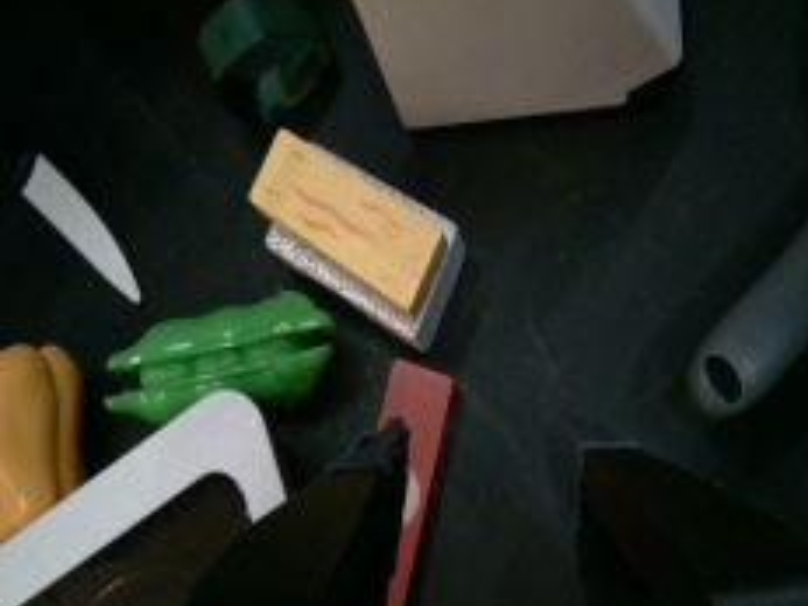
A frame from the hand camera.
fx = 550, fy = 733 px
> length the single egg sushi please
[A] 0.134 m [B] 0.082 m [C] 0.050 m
[B] 0.082 m
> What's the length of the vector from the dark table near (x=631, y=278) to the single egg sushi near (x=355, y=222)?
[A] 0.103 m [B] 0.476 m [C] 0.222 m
[A] 0.103 m
